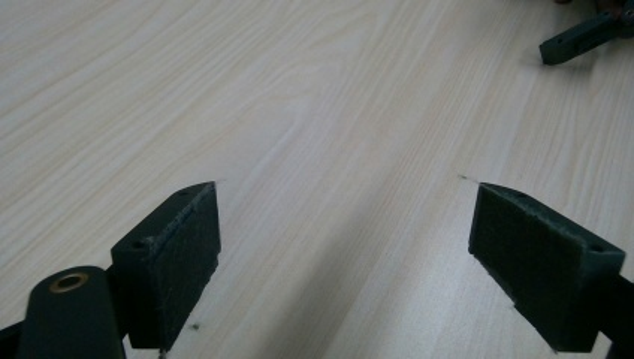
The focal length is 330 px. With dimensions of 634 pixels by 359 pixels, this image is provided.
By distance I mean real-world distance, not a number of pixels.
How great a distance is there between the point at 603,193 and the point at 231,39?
0.261 metres

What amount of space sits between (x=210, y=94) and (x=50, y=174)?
0.097 m

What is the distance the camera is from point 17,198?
0.543 ft

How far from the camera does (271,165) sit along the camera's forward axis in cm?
18.6

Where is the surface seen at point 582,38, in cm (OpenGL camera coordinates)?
(18.0, 9.6, -21.9)

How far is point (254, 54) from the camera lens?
22.6 cm

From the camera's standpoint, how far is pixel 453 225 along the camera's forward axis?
0.178 m

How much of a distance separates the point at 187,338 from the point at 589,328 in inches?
5.58

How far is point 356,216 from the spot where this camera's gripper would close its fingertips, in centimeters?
6.4

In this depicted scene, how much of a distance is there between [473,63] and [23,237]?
0.968 feet

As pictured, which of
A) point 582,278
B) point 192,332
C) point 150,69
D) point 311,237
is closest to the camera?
point 582,278

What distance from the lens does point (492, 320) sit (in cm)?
15.6

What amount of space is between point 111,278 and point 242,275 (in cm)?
9.5

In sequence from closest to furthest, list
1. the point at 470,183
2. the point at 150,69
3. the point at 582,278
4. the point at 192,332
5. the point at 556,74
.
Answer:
the point at 582,278 → the point at 192,332 → the point at 470,183 → the point at 150,69 → the point at 556,74

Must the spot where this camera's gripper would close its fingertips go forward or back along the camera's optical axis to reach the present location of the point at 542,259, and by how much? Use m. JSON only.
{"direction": "back", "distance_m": 0.042}

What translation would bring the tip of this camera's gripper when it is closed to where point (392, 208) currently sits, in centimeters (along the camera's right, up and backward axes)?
(3.2, -0.8, -6.6)

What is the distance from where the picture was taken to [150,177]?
17.6cm

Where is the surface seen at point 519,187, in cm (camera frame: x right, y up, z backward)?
(12.0, -0.5, -19.2)

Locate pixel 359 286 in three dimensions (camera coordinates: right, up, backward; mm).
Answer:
(21, -52, -159)

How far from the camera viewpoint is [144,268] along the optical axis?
0.209 feet

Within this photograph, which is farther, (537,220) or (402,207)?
(402,207)

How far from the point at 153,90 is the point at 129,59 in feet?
0.114

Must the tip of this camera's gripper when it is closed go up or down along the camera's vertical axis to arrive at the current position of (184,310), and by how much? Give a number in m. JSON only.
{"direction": "down", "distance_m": 0.023}

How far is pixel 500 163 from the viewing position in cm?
19.9

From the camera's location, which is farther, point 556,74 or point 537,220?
point 556,74

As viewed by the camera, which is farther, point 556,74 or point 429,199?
point 556,74

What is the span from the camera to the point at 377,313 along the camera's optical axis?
153 millimetres
